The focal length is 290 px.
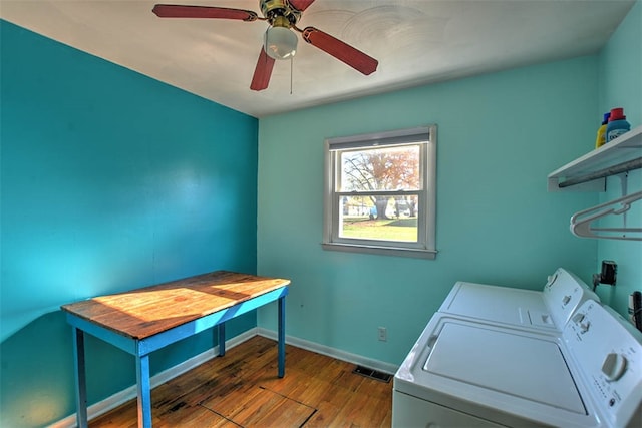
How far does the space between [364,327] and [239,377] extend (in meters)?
1.14

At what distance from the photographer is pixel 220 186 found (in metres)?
2.87

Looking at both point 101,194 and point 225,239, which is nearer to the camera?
point 101,194

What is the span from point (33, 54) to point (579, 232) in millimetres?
2880

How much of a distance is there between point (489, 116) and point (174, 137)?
246 centimetres

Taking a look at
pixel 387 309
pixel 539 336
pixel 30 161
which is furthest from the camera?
pixel 387 309

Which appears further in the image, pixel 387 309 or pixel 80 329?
pixel 387 309

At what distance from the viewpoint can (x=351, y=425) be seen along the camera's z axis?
1.91 metres

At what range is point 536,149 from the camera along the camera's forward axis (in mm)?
1995

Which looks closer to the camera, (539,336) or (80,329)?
(539,336)

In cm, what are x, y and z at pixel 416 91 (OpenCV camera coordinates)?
(78, -99, 239)

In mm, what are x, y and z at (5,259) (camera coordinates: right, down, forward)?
(-1721, 246, 1608)

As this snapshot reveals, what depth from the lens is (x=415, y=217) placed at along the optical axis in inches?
98.0

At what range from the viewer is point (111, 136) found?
2.05 meters

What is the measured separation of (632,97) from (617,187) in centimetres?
44

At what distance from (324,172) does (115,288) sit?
6.25 feet

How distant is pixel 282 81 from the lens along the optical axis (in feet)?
7.50

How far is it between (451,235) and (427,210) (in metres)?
0.26

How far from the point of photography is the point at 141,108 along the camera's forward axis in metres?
2.22

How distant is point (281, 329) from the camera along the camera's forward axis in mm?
2432

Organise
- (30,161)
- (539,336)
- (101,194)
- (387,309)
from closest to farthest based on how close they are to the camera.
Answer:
(539,336), (30,161), (101,194), (387,309)

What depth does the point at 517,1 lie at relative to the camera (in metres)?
1.40

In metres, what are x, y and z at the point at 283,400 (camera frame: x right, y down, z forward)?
(-0.27, 1.36, 2.15)
